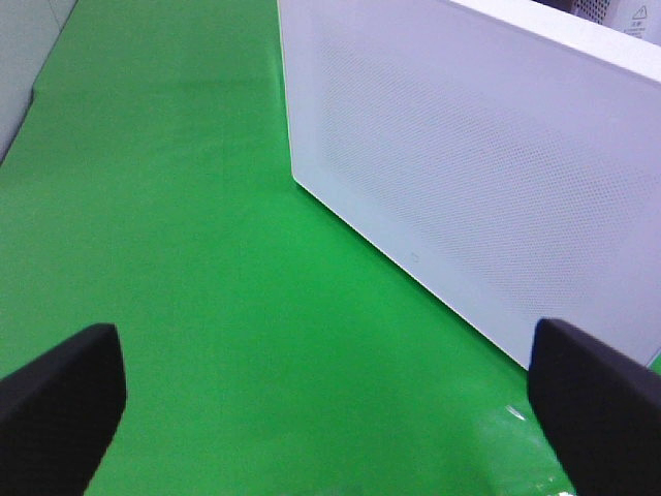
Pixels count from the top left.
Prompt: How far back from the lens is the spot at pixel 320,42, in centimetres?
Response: 38.9 cm

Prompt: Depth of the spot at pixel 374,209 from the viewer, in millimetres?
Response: 452 mm

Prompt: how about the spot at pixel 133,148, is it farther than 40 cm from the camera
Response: Yes

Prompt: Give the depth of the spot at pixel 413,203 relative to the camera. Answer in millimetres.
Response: 400 mm

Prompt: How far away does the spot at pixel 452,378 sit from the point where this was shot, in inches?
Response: 15.8 in

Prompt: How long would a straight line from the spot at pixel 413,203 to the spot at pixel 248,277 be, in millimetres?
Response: 172 mm

